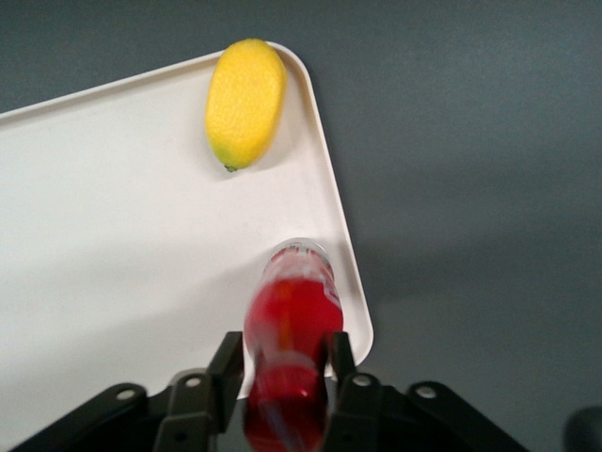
- Is the 9.1 centimeters finger gap wide enough to fit the yellow lemon-like fruit at column 245, row 98?
1. Yes 2. No
- 1
- In the image, should the bottle move up or down to reach the yellow lemon-like fruit at column 245, row 98?
1. down 2. up
- 2
